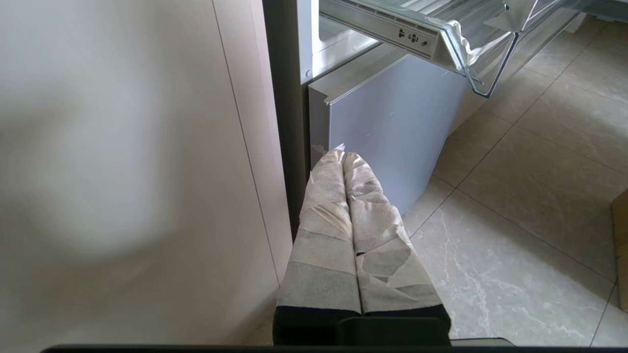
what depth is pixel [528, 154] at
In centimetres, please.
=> 153.2 cm, roughly.
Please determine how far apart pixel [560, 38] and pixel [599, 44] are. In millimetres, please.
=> I get 257 mm.
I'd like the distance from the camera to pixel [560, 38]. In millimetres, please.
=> Around 2217 mm.
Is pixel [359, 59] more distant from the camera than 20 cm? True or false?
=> true
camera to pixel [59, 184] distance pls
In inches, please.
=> Its depth is about 13.3 in.
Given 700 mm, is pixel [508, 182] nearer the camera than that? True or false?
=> false
